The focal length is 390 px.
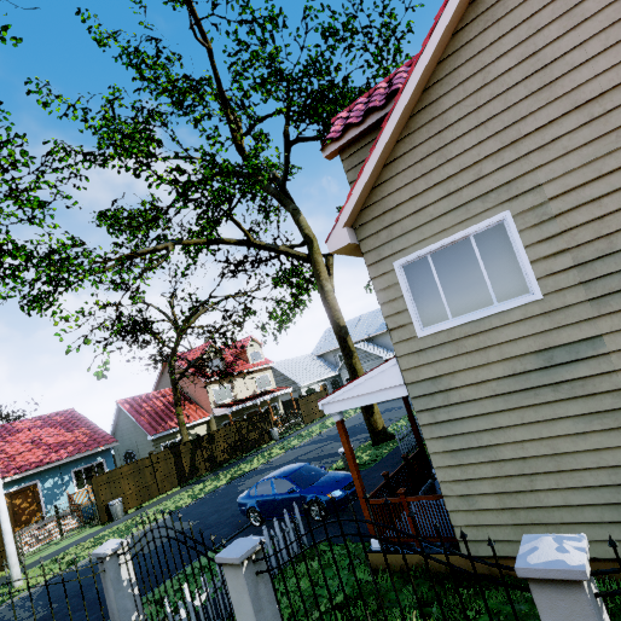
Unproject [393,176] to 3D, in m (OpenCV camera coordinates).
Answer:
(1.46, -2.31, 6.74)

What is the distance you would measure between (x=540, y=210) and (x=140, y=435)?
30947 millimetres

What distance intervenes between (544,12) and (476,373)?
17.1ft

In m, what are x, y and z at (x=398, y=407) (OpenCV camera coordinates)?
(6.63, 7.32, 28.40)

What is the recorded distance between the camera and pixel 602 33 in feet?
16.2

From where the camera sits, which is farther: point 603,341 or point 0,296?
point 0,296

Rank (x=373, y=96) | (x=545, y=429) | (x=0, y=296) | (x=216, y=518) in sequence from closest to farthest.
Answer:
(x=545, y=429)
(x=373, y=96)
(x=216, y=518)
(x=0, y=296)

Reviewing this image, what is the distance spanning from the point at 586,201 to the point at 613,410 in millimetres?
2854

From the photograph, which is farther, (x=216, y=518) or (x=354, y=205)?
(x=216, y=518)

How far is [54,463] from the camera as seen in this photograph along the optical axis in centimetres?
2318

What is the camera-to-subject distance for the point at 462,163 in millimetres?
6031

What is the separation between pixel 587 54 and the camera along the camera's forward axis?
502cm

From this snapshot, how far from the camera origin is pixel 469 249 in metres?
6.08

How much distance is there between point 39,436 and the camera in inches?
1006

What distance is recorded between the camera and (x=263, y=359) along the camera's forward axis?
127ft

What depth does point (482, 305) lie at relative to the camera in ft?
19.7

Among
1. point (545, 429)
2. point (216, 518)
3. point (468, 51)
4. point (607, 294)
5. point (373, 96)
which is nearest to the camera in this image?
point (607, 294)

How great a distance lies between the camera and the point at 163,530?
52.3ft

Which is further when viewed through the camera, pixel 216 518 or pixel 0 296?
pixel 0 296

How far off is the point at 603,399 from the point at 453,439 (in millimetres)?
2243

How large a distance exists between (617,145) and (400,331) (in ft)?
13.0

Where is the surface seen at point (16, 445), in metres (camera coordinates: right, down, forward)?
(-17.78, 8.23, 24.20)

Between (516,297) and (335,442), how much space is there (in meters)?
19.0
